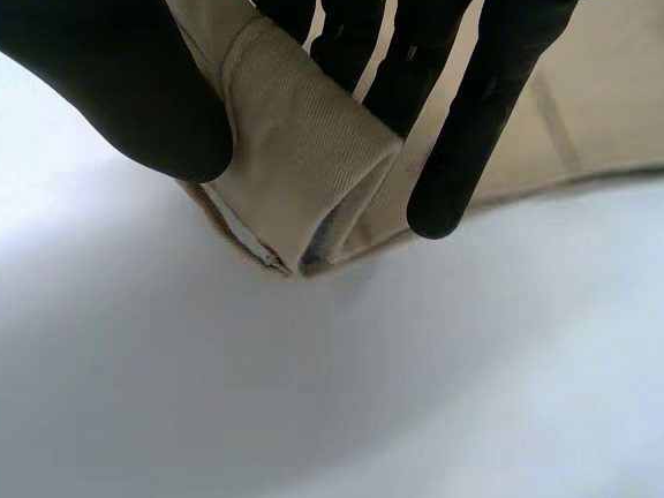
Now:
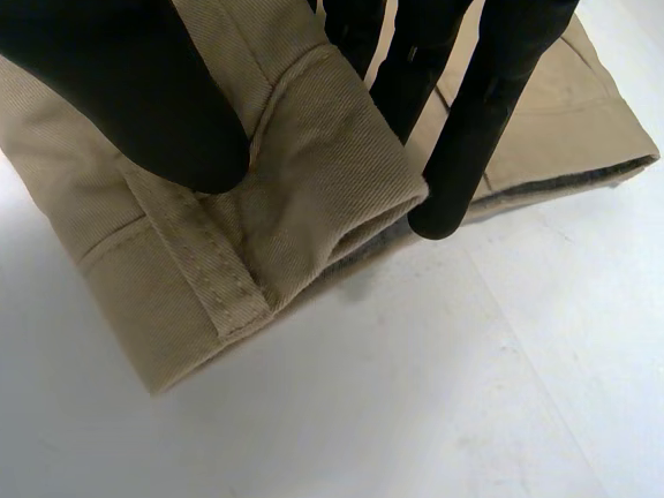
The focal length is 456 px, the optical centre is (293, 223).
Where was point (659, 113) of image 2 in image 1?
out of view
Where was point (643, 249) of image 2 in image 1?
out of view
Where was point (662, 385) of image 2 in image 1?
out of view
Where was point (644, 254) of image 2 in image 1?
out of view
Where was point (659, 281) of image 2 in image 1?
out of view
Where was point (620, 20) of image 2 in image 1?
out of view
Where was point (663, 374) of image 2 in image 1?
out of view
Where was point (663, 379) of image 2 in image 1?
out of view
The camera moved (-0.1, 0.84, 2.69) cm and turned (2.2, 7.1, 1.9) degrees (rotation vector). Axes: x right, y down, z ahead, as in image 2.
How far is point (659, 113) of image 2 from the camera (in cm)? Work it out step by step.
Same point in image 1: out of view, so can't triangulate
Depth by eye ≈ 35.0 cm
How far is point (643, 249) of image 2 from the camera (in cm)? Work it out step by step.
Same point in image 1: out of view, so can't triangulate
Depth by eye ≈ 24.8 cm
